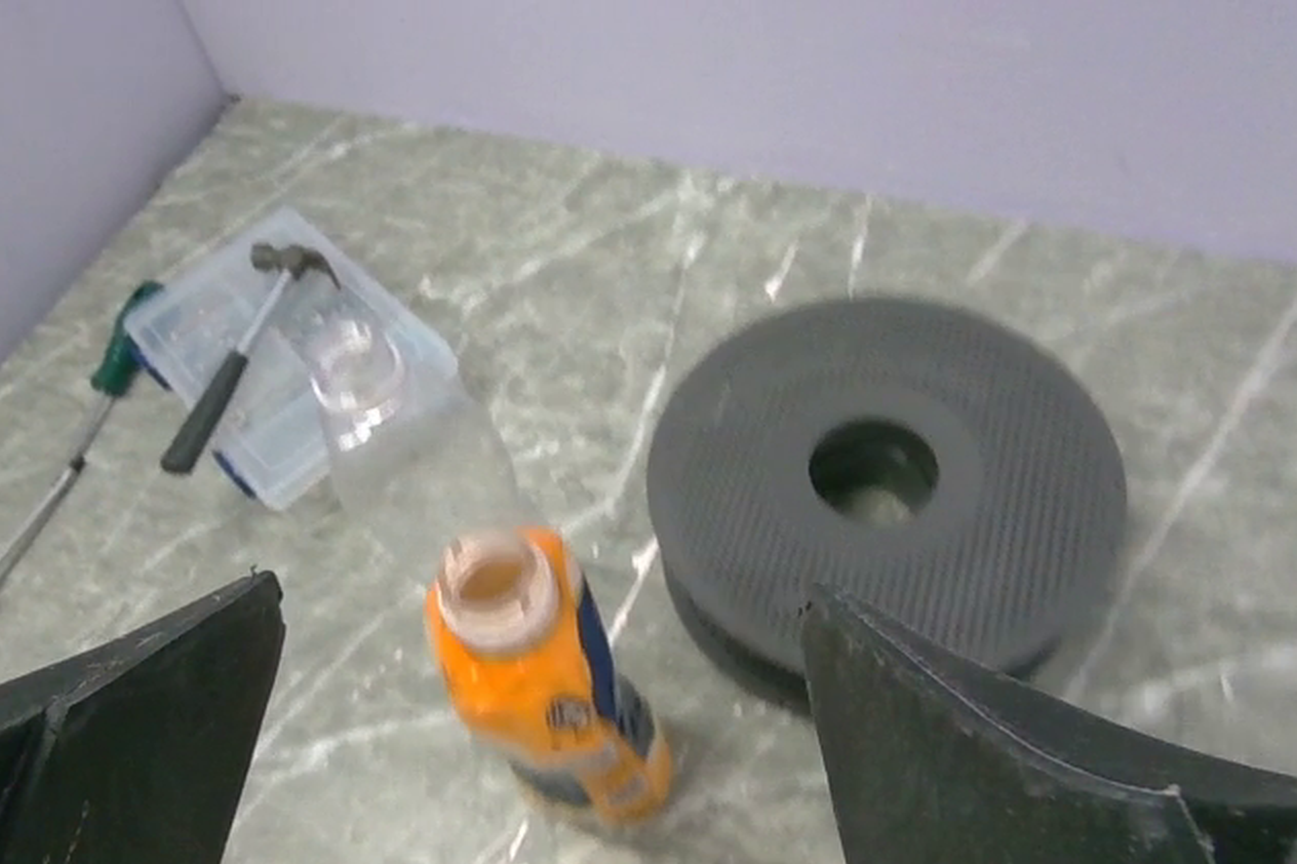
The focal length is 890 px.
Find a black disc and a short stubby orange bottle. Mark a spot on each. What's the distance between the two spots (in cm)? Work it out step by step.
Black disc: pixel (889, 460), depth ~ 41.7 cm
Short stubby orange bottle: pixel (544, 698), depth ~ 24.8 cm
Offset in the image plane ~ 17.2 cm
Depth offset = 41.7 - 24.8 = 16.9 cm
Distance = sqrt(offset in the image plane**2 + depth offset**2) = sqrt(17.2**2 + 16.9**2) = 24.1 cm
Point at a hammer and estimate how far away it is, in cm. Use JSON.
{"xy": [290, 261], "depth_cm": 54.9}
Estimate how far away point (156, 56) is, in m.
0.72
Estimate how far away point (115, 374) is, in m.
0.59
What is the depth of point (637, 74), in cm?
57.7
